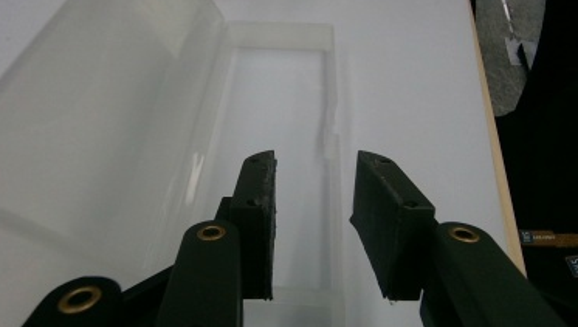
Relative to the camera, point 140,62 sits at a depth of 15.4 centimetres.
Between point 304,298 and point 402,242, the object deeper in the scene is point 304,298.
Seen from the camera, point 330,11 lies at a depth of 26.7 centimetres.
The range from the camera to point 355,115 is 20.3 centimetres.
